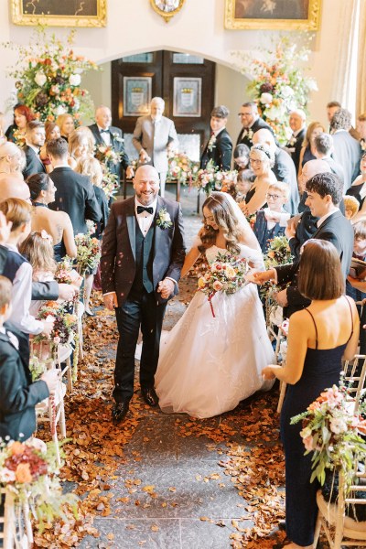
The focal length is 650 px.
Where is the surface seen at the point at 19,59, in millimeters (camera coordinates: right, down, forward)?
(-2492, -3274, 9992)

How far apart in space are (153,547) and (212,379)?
5.16 feet

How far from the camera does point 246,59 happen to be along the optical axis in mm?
10219

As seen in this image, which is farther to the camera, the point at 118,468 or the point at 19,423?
the point at 118,468

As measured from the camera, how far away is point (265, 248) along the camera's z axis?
20.2 feet

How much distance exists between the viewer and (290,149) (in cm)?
909

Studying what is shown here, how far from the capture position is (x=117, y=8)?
9992 mm

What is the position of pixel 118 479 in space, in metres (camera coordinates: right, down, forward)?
(-0.40, 1.28, 4.09)

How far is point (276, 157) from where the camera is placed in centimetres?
709

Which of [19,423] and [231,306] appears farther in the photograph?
[231,306]

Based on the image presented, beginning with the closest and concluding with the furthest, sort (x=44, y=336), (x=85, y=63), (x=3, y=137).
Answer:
(x=44, y=336)
(x=3, y=137)
(x=85, y=63)

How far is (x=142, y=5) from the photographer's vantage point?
10.0 meters

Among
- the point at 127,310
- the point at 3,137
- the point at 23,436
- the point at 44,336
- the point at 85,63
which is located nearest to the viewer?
the point at 23,436

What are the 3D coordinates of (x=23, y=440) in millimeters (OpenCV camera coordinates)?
(-718, 747, 2945)

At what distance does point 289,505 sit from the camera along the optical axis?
332cm

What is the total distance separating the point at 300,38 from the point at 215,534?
27.8ft

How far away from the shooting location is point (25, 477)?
8.14ft

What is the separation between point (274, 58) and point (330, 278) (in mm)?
7909

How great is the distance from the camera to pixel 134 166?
9828 millimetres

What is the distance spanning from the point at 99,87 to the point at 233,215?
961cm

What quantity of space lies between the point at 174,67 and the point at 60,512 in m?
11.9

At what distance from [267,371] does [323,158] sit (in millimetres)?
3611

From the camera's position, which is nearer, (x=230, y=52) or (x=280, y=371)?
(x=280, y=371)
